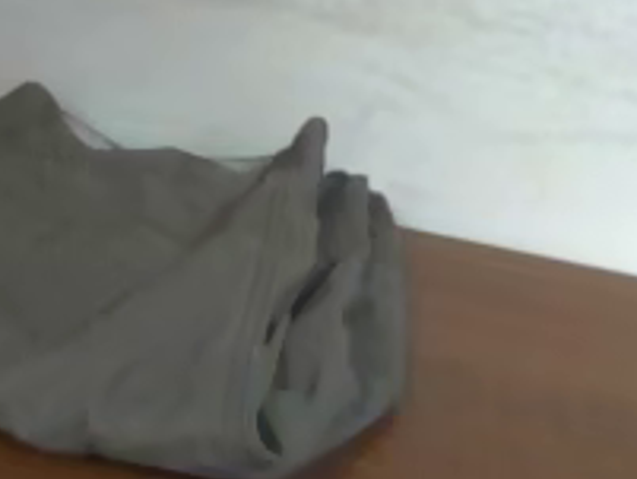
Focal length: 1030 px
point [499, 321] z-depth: 55 centimetres
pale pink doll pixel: No pale pink doll visible
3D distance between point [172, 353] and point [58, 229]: 14 centimetres
